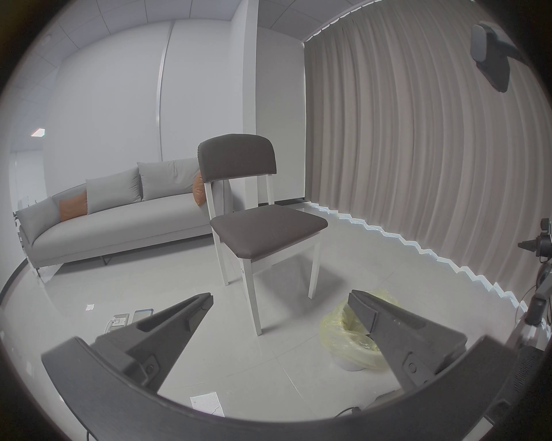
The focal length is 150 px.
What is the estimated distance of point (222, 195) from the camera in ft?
3.67

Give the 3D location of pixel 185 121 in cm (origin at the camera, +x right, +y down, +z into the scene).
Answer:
(-105.9, -115.5, 134.9)

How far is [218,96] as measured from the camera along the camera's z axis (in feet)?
4.49

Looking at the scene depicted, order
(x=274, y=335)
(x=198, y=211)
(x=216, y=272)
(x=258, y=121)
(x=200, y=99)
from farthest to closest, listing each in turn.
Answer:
(x=258, y=121)
(x=200, y=99)
(x=198, y=211)
(x=216, y=272)
(x=274, y=335)

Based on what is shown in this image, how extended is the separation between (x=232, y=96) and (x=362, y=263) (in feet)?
5.95

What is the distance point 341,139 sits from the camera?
1642 mm

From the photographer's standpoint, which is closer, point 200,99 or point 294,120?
point 200,99

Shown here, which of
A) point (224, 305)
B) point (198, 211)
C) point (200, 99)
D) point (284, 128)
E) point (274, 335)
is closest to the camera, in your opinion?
point (274, 335)

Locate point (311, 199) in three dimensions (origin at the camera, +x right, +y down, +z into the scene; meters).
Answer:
(0.558, -0.360, 2.381)

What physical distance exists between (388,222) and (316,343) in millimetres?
1388

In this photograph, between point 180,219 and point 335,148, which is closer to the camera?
point 180,219

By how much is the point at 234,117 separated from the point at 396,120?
5.048 feet

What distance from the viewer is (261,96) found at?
1.63 m

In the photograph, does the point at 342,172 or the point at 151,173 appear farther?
the point at 342,172

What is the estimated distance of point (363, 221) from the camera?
5.443ft

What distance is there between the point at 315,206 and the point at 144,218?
217.4cm

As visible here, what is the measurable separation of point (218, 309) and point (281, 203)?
1867mm

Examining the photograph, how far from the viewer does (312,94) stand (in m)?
1.81

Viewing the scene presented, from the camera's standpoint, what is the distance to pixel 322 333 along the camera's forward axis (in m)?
0.37

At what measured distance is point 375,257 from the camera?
1034mm

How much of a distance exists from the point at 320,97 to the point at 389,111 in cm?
106.9

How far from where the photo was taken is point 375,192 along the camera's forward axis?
1403 mm

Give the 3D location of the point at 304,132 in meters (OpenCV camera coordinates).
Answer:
(0.433, -1.417, 2.123)
